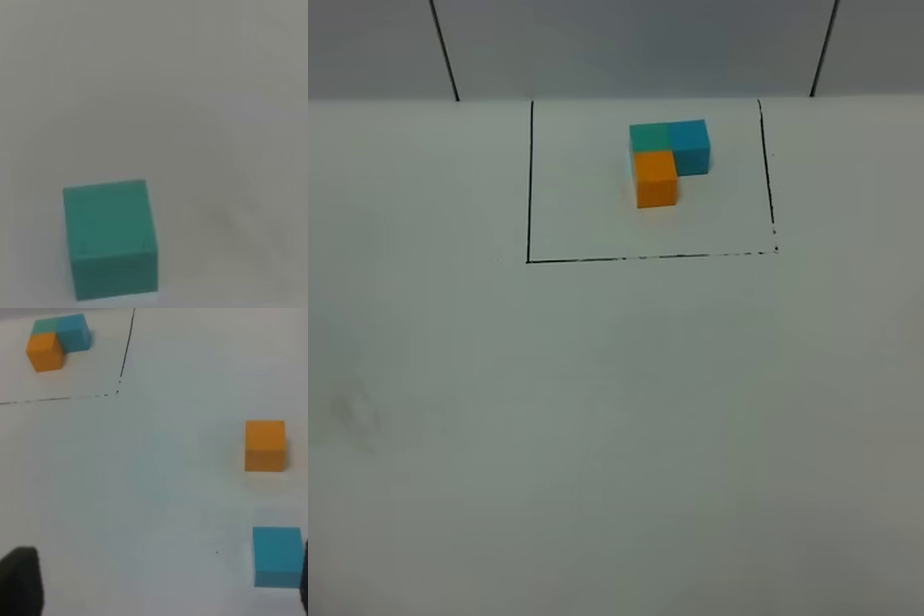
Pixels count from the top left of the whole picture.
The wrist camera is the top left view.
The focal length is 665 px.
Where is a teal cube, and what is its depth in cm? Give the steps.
Pixel: (111, 238)
Endpoints: (104, 184), (119, 295)
Size in pixels = sqrt((119 - 104)**2 + (295 - 184)**2) = 112 px
True size ~ 5.9 cm
Distance from the camera = focal length * true size / size in pixels = 665 * 5.9 / 112 = 35.0 cm
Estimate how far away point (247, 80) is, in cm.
43.9
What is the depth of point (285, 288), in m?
0.36
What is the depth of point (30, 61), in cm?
44.3
